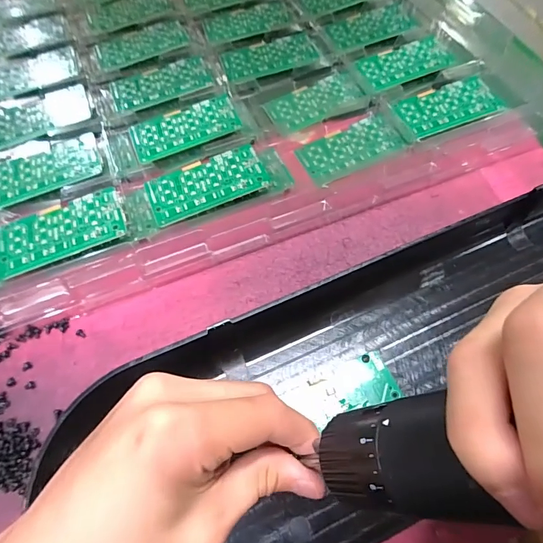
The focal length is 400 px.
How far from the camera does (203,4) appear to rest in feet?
1.480

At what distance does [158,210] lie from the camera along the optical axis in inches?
12.23

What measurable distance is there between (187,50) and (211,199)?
20.1 centimetres

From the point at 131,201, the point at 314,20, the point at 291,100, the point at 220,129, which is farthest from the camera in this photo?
the point at 314,20

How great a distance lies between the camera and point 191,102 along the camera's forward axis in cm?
36.5

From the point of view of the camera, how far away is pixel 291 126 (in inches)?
14.87

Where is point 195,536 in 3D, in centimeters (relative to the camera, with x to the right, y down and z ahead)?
(-2.8, 9.9, 14.9)

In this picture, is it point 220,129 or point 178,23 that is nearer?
point 220,129

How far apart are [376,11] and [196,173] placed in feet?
0.946

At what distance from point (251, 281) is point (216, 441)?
0.169 m

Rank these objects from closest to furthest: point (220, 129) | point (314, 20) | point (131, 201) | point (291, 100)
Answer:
point (131, 201), point (220, 129), point (291, 100), point (314, 20)

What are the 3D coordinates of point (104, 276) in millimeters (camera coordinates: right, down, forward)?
(-125, 4, 296)

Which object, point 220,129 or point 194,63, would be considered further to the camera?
point 194,63

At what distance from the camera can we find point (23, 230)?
30.2cm

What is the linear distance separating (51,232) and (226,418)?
0.228m

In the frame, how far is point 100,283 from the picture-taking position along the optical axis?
294 mm

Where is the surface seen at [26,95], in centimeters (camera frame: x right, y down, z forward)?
(-23.6, -17.0, 38.2)

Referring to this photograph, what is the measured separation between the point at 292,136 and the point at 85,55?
0.238m

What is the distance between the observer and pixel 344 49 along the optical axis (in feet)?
1.340

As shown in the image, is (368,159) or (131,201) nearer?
(131,201)

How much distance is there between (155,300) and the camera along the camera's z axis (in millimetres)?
295

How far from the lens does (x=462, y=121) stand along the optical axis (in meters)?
0.352

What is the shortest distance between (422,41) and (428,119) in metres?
0.108
